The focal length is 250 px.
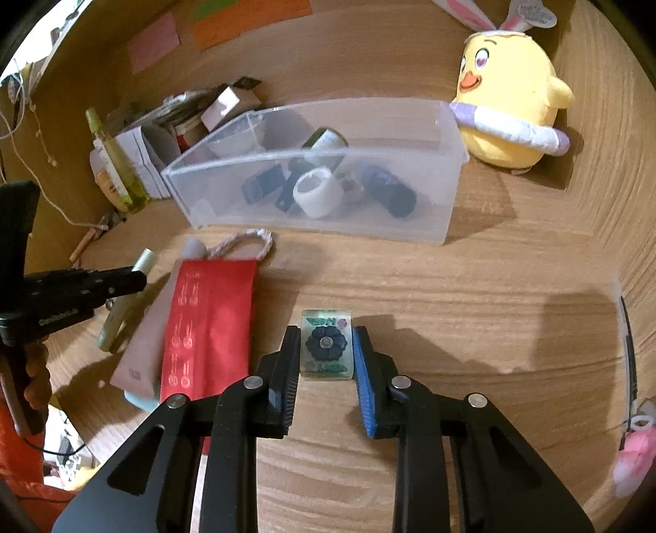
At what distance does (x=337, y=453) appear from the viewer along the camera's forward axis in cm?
10.1

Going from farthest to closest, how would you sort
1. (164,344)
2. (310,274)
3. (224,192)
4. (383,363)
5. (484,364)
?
(224,192) → (310,274) → (164,344) → (484,364) → (383,363)

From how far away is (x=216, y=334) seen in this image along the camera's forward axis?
0.133 m

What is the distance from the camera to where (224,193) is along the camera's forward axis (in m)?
0.203

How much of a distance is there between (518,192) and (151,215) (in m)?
0.490

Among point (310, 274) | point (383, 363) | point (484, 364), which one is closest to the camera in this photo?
point (383, 363)

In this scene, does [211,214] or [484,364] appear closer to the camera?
[484,364]

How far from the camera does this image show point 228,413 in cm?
6.1

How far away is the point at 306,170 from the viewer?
0.525ft

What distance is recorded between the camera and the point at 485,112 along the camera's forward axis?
0.161 m

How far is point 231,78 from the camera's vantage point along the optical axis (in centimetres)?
31.6

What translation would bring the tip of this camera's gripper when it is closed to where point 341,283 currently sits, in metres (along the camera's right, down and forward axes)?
(0.011, -0.029, 0.040)

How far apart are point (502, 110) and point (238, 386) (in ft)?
0.931

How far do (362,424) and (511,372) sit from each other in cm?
8.8

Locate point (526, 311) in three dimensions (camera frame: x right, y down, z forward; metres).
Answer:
(0.132, 0.025, 0.124)

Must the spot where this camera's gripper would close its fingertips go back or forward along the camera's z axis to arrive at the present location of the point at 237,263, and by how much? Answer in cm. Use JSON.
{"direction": "forward", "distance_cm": 3.4}

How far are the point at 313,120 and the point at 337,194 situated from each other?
169mm

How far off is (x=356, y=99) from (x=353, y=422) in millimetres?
297

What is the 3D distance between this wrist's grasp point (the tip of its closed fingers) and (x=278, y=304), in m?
0.053

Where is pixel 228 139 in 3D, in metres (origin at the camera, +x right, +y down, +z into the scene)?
(-0.116, -0.166, 0.269)

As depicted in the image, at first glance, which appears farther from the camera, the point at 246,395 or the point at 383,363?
the point at 383,363

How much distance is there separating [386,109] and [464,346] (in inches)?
9.84

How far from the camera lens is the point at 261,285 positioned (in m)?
0.182

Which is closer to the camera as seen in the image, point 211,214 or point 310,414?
point 310,414

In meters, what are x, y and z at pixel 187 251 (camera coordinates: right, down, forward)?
(-0.116, -0.018, 0.197)

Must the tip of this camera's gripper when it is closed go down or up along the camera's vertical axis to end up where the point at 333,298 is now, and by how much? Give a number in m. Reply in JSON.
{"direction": "up", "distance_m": 0.020}

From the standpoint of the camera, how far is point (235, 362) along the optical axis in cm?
12.9
